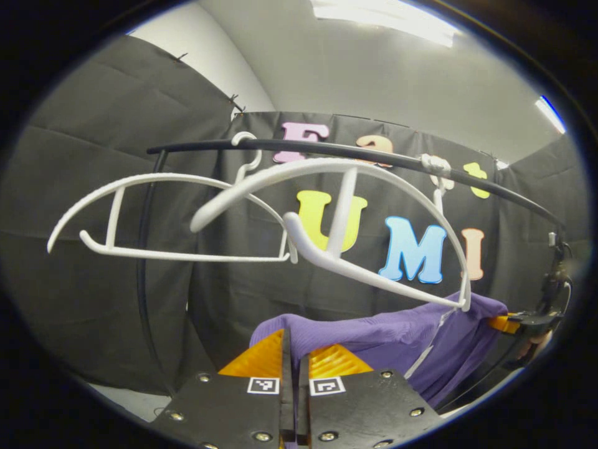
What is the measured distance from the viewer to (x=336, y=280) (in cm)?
76.5

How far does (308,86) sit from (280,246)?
246.7cm

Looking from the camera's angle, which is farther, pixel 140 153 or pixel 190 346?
pixel 190 346

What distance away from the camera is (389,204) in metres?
0.879

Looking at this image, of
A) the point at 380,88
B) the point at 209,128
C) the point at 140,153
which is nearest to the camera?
the point at 140,153

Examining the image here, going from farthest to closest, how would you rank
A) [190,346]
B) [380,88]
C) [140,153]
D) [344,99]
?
[344,99] > [380,88] > [190,346] > [140,153]

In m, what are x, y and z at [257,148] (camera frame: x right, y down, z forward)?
(-0.057, -0.121, 0.254)

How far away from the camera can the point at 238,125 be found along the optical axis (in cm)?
109.0

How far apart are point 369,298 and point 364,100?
271.5 cm

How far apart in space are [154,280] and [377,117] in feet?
10.892

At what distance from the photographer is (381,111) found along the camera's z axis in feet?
7.466

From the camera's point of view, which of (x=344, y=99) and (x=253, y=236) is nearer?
(x=253, y=236)

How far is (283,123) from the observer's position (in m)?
1.086

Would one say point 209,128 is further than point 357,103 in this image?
No

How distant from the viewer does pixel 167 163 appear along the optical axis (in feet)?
2.317

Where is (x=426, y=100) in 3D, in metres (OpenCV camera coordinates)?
(1.668, -1.798, 1.645)

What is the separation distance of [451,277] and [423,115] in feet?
8.636

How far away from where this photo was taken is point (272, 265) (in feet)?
2.636

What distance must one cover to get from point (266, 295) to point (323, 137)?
98.0 cm

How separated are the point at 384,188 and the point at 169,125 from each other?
3.632ft

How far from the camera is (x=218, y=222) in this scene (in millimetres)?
893

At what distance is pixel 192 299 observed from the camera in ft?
2.541

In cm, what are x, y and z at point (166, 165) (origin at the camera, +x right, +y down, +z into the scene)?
(-58.7, -30.2, 70.3)
